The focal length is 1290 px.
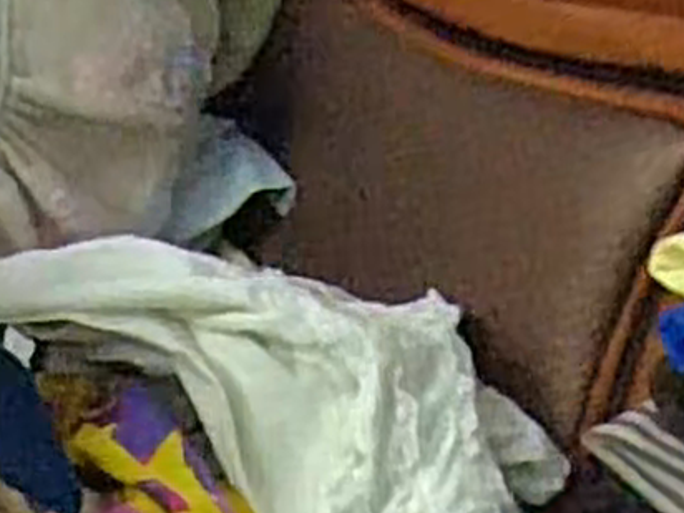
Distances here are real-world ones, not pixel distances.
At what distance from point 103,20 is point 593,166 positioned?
13.12 inches

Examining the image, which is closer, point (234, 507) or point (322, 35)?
point (234, 507)

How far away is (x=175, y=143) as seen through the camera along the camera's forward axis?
903mm

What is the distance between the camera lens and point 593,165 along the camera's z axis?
2.555 ft

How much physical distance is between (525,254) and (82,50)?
32.0 cm

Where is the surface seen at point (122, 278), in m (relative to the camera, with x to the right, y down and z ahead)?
(-0.129, 0.013, 0.755)

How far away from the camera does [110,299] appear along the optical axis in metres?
0.734

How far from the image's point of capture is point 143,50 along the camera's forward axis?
879 mm

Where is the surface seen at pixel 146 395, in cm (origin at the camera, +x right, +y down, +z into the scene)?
(-12.0, 8.6, 78.8)

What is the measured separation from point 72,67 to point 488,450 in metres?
0.379

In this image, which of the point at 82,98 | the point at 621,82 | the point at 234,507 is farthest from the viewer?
the point at 82,98

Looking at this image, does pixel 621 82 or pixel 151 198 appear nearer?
pixel 621 82

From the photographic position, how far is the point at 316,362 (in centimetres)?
71.0

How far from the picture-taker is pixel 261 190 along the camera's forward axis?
954mm

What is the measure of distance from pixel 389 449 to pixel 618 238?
0.185 metres

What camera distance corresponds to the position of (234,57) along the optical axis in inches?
38.30

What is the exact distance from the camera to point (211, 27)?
0.961m

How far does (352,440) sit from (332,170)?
0.289 metres

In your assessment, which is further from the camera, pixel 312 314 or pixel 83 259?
pixel 83 259

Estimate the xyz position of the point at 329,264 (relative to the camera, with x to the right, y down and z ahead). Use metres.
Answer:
(-0.009, 0.006, 0.932)

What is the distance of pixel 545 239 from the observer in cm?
80.6

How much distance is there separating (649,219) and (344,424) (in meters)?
0.209

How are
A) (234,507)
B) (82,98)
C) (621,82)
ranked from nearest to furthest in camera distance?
1. (234,507)
2. (621,82)
3. (82,98)
